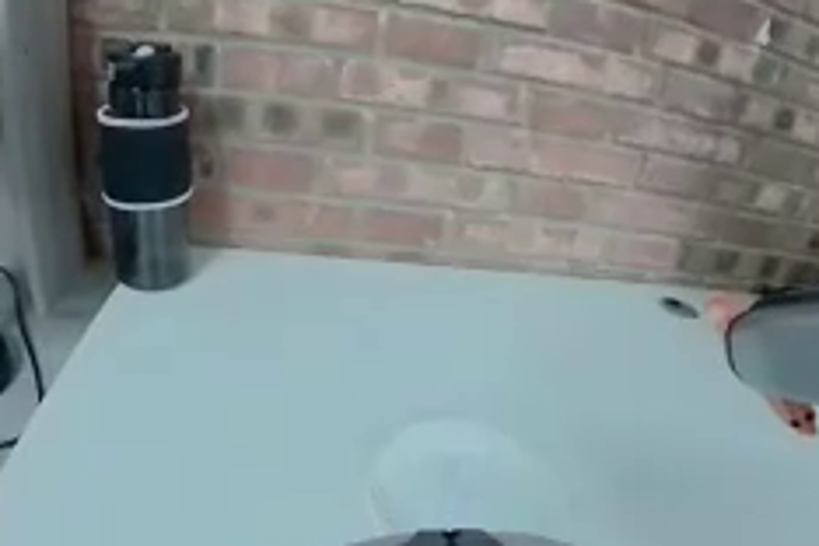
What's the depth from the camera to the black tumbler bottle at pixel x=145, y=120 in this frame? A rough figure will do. Depth: 44 cm.
